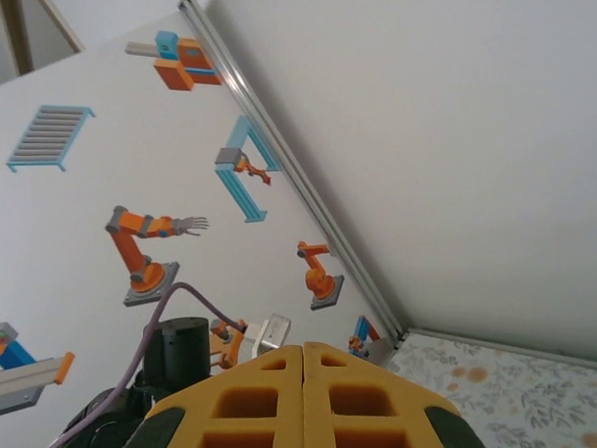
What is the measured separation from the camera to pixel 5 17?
2.213 metres

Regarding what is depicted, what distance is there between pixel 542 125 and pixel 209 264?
2.098 ft

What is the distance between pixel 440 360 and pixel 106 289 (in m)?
0.715

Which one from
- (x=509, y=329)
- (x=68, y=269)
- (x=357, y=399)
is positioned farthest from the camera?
(x=509, y=329)

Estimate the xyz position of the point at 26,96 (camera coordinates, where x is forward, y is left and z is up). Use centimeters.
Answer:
(67.4, 47.6, 22.4)

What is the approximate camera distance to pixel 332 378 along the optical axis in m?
0.073

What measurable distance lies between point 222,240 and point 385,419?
79.8 centimetres

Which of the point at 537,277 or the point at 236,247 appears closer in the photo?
the point at 537,277

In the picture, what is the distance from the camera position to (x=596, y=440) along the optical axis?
0.559 meters

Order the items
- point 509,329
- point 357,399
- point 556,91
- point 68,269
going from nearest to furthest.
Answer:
1. point 357,399
2. point 556,91
3. point 68,269
4. point 509,329

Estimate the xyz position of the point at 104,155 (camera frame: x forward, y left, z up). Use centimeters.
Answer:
(73.1, 36.8, 13.0)

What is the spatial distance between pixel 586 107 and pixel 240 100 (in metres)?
0.646

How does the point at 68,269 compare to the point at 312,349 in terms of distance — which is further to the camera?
the point at 68,269

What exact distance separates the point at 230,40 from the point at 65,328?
0.713 m

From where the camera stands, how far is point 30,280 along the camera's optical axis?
658mm

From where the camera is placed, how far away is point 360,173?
854 mm

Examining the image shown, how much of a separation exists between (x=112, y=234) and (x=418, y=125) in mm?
593

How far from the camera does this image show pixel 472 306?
83.5 cm

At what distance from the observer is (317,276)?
955 millimetres

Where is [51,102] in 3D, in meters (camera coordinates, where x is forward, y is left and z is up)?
(0.692, 0.445, 0.219)

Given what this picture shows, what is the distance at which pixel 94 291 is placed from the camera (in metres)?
0.705

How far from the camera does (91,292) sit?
0.703m

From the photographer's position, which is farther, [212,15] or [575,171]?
[212,15]
